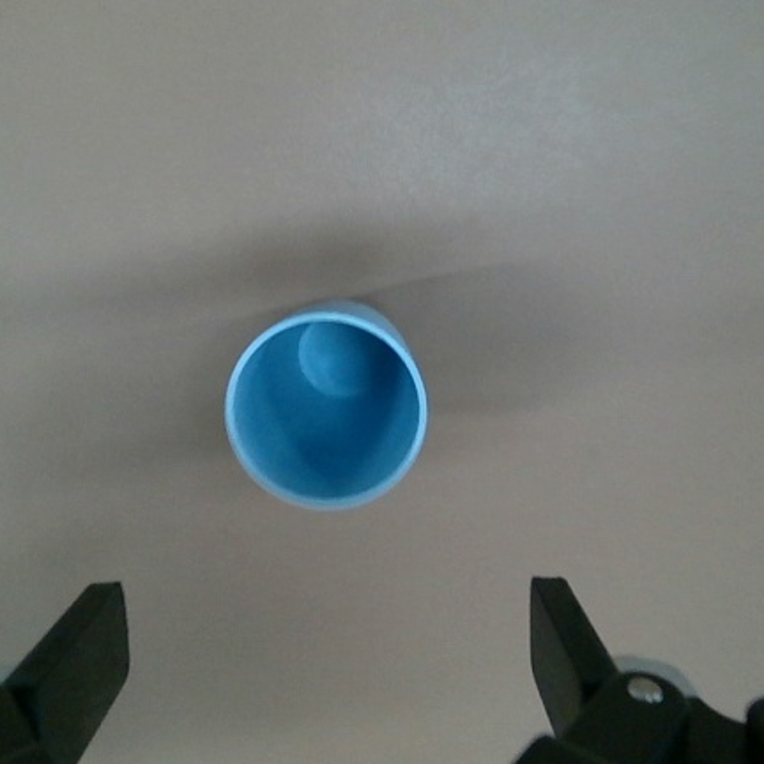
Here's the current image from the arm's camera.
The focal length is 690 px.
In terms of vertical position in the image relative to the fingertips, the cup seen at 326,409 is further up.
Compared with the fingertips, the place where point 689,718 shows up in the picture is lower.
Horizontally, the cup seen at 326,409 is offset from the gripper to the left.
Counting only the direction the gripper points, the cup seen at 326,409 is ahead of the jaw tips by 0.20 m.
